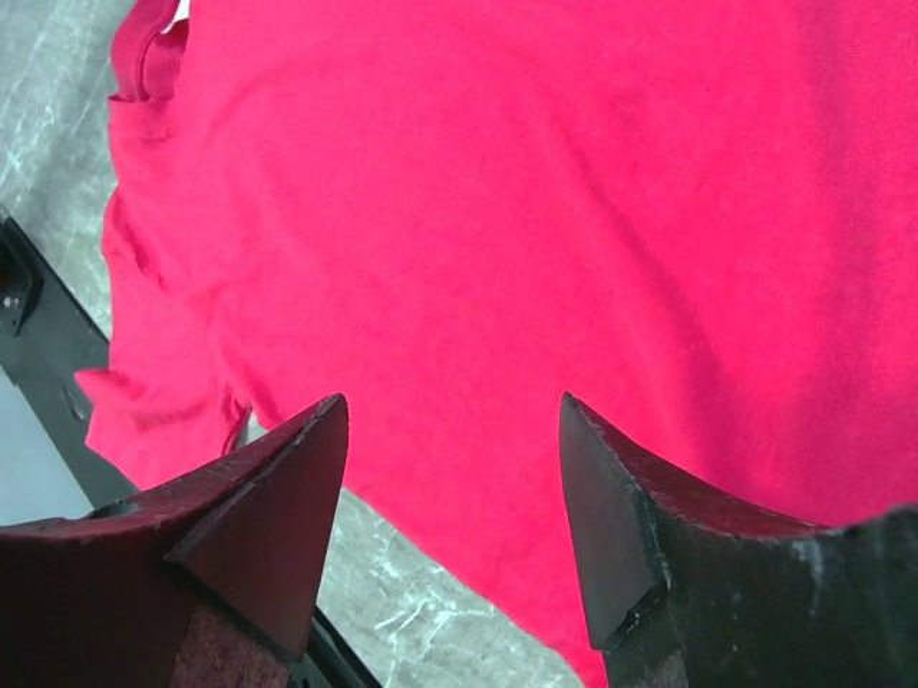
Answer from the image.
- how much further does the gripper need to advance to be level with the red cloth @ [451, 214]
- 153 mm forward.
